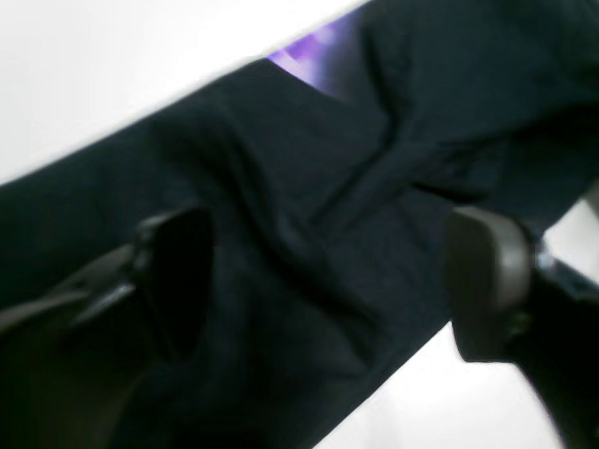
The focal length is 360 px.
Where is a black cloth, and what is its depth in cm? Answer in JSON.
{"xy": [494, 110], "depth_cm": 21.3}
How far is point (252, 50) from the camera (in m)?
0.192
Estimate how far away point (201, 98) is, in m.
0.182
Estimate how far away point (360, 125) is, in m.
0.195
